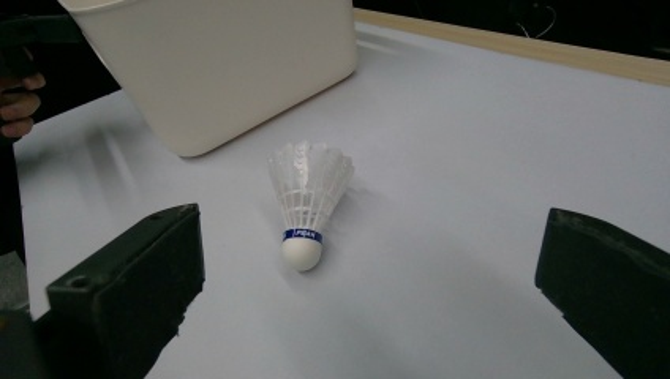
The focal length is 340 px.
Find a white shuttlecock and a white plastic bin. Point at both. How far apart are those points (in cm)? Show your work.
White shuttlecock: at (305, 199), depth ≈ 22.4 cm
White plastic bin: at (222, 65), depth ≈ 30.4 cm
Gap in the image plane ≈ 14.2 cm
Depth gap = 30.4 - 22.4 = 8.0 cm
Total distance = √(gap in the image plane² + depth gap²) = √(14.2² + 8.0²) = 16.3 cm
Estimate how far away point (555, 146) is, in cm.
26.6
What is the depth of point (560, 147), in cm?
26.3
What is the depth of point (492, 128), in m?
0.295
